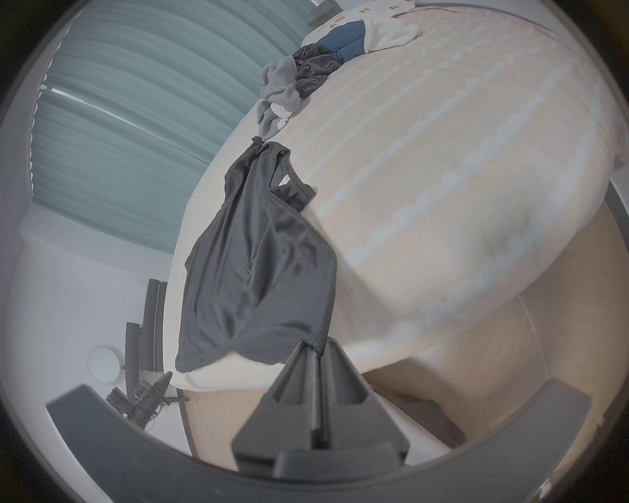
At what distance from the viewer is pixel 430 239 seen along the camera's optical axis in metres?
0.12

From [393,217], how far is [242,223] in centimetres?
26.4

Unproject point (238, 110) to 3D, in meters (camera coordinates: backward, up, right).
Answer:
(-1.108, 1.210, -0.640)

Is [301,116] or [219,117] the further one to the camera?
[219,117]

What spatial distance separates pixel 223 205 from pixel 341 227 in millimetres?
367

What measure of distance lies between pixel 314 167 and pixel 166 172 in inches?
75.94

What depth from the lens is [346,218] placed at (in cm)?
17.5

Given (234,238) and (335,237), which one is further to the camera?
(234,238)

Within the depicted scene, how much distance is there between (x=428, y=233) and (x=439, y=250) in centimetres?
1.6

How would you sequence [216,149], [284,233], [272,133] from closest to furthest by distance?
[284,233] < [272,133] < [216,149]

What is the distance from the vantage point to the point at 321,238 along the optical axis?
17.8 cm

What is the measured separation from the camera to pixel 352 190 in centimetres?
17.9

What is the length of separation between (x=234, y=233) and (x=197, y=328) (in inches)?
9.59

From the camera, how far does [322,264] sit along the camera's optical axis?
164 mm

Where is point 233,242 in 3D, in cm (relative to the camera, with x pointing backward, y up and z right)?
(-32.6, 2.0, -16.5)

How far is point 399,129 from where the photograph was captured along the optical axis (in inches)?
6.22

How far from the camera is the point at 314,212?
0.21 m

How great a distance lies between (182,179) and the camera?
140.3cm

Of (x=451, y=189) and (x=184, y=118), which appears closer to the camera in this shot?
(x=451, y=189)

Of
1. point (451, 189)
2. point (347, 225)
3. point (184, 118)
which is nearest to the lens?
point (451, 189)

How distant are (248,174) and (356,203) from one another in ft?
1.03

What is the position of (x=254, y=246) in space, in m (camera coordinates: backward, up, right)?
(-0.251, 0.008, -0.092)

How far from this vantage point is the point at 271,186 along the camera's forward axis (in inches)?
11.44
